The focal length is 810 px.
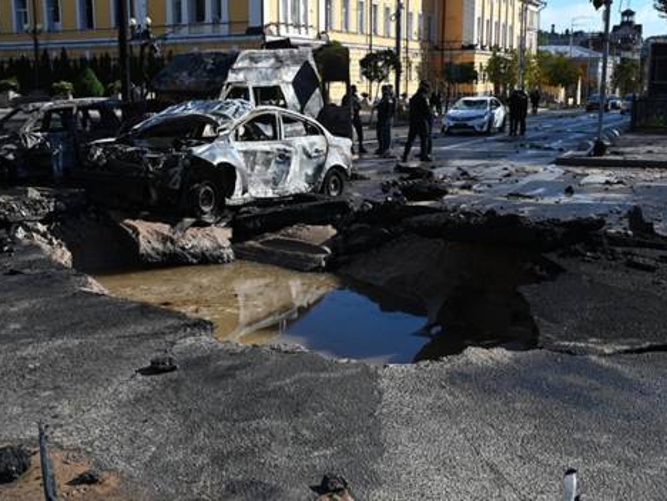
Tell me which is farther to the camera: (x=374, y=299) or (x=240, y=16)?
(x=240, y=16)

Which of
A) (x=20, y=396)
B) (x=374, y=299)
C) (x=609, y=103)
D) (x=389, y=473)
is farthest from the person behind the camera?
(x=609, y=103)

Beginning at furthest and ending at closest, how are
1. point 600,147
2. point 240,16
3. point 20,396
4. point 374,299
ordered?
point 240,16, point 600,147, point 374,299, point 20,396

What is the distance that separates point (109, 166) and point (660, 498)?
28.7 ft

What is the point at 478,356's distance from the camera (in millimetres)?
6048

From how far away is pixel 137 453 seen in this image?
4443 mm

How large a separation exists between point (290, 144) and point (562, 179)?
7.58 meters

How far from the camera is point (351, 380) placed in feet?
18.1

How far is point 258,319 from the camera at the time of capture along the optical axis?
27.4ft

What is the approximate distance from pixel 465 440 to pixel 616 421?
100 cm

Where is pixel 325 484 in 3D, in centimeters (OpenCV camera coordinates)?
(-4, 117, 406)

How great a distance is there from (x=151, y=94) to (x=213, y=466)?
17.0m

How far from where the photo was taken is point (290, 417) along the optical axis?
4930 mm

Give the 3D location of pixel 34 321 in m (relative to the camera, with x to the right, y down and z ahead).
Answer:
(-2.55, 0.61, 6.80)

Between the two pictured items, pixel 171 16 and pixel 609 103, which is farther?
pixel 609 103

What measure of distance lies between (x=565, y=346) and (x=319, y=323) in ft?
8.66

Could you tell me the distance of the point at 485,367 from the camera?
5.83m

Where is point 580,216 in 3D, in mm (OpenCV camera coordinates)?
(3773, -523, 12624)

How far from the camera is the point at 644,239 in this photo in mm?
9370

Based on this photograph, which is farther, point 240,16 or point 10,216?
point 240,16

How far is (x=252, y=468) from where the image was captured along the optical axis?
4.28 m

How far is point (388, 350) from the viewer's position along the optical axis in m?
7.33

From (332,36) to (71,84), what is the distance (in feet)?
64.9
